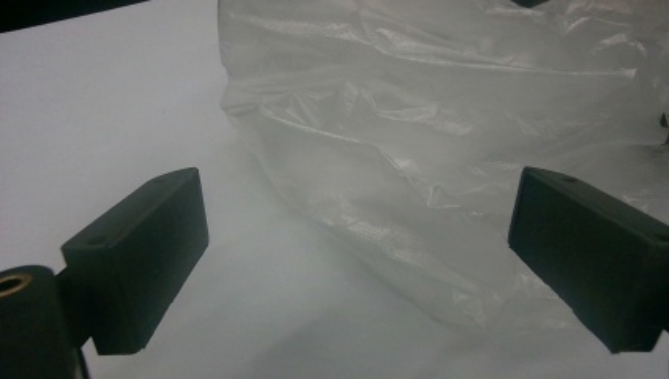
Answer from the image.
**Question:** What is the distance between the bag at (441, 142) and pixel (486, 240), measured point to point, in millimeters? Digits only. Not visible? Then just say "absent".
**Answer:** 40

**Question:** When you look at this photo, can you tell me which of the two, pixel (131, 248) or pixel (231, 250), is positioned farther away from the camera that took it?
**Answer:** pixel (231, 250)

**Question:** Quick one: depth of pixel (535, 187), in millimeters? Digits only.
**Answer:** 80

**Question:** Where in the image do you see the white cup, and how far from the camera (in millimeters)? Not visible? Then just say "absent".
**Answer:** absent

